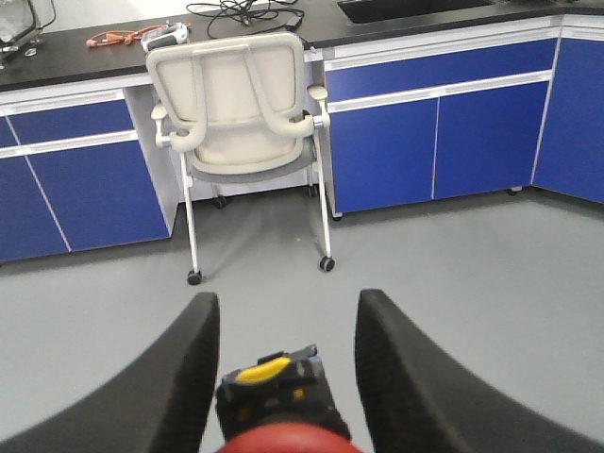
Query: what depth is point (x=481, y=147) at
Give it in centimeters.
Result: 174cm.
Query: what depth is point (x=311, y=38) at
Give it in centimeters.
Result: 149cm.
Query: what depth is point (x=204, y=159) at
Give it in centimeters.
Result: 151cm.
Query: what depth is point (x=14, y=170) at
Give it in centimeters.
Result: 163cm.
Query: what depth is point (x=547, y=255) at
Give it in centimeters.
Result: 161cm.
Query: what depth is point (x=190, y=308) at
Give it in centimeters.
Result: 10cm.
